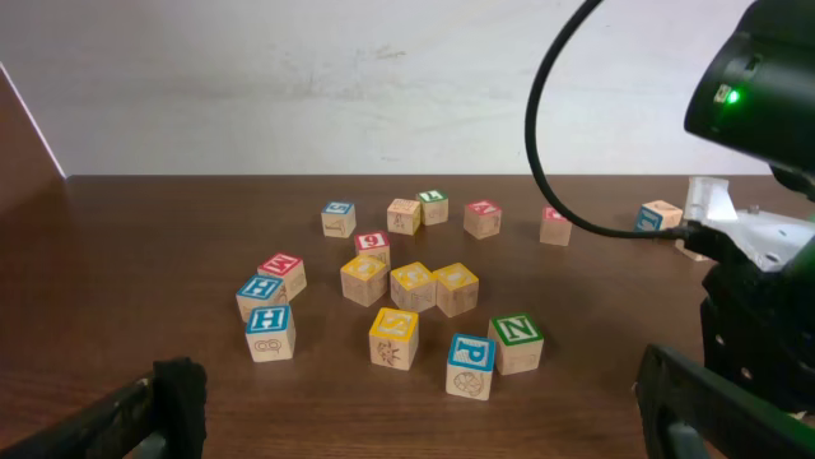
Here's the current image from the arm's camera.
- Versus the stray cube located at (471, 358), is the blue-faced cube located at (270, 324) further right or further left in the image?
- left
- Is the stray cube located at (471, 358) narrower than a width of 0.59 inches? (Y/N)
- N
